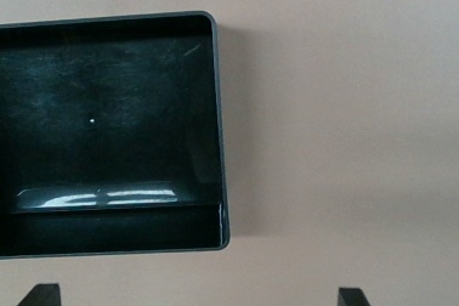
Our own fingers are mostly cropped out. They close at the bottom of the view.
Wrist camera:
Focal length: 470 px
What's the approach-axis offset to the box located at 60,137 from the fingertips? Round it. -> Still 15 in.
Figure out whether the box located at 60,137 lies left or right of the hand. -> Left, as far as I can tell.
